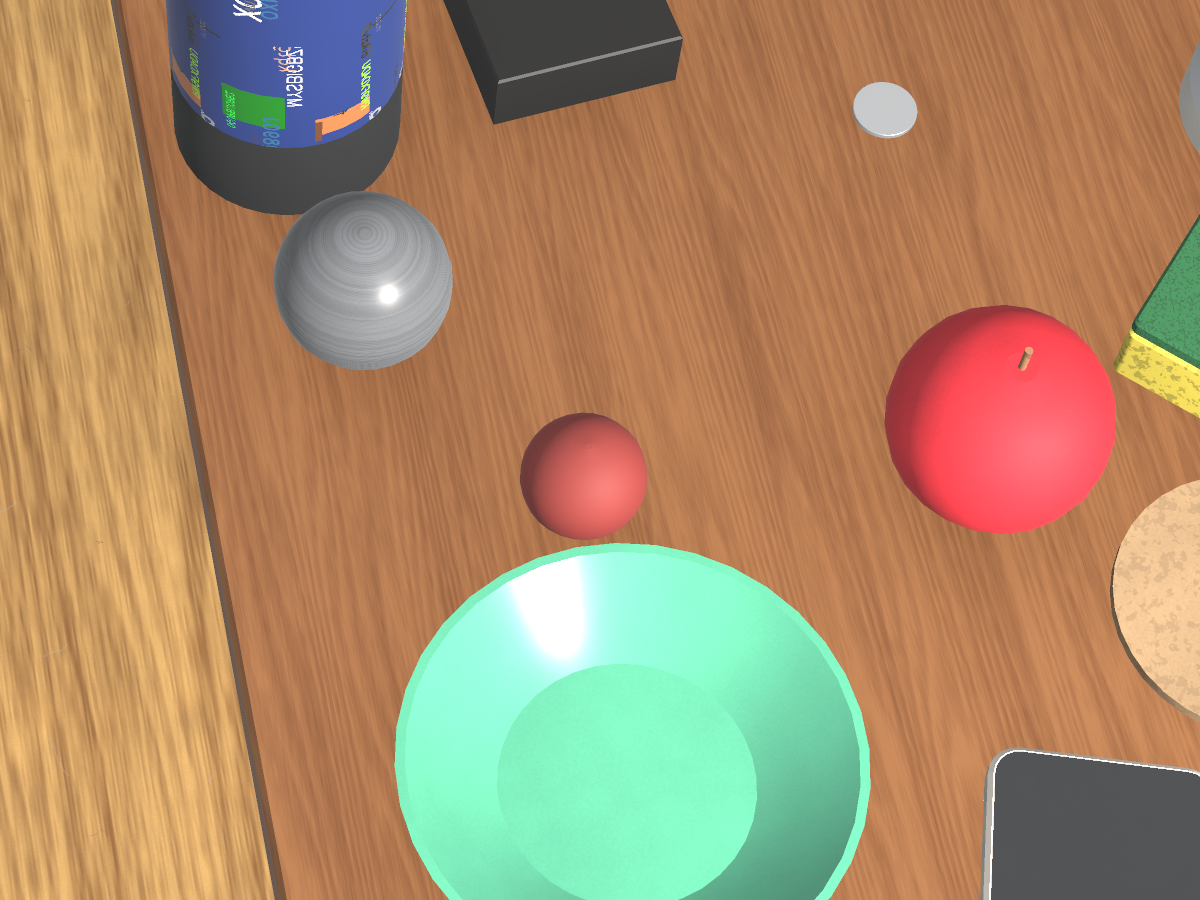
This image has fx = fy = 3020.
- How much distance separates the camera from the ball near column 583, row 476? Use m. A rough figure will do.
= 0.92
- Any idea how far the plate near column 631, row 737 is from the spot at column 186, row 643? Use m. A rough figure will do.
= 0.84
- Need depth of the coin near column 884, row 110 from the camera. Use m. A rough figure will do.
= 1.04
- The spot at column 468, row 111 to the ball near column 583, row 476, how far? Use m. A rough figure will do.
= 0.17
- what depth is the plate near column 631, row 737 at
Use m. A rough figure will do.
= 0.92
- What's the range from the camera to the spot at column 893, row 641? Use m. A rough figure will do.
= 0.95
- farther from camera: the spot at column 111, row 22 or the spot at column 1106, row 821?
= spot at column 111, row 22
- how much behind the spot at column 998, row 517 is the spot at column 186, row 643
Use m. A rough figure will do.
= 0.79
